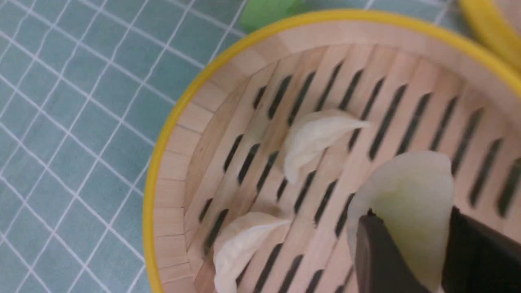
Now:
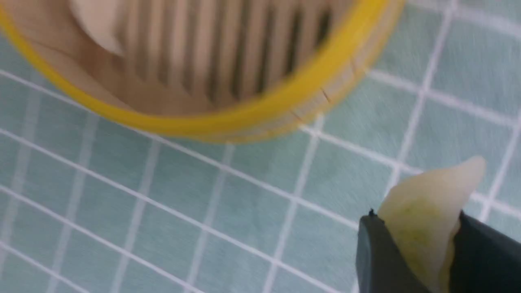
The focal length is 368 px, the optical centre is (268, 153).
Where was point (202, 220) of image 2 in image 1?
out of view
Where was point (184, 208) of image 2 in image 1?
out of view
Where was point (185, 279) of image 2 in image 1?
out of view
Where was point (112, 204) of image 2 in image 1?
out of view
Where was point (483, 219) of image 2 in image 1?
out of view
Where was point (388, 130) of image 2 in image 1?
out of view
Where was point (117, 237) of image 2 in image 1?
out of view
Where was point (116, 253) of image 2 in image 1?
out of view
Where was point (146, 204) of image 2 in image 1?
out of view
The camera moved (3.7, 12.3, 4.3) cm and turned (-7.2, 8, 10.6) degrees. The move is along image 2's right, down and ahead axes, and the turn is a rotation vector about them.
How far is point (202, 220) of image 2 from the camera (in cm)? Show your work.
Same point in image 1: out of view, so can't triangulate
Depth by eye: about 23.0 cm
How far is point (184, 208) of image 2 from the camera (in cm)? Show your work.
Same point in image 1: out of view, so can't triangulate
Depth by eye: about 23.2 cm
